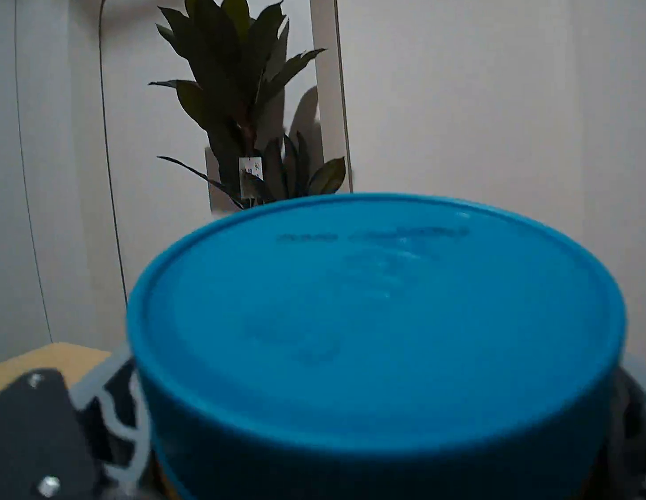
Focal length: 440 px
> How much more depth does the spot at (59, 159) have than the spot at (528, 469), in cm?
203cm
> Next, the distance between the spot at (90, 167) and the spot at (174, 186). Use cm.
50cm
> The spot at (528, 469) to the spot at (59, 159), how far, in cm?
246cm
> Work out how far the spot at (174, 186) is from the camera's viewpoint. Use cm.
198cm
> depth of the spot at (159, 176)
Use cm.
202cm
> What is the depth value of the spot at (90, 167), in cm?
210cm
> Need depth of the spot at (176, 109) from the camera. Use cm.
190cm
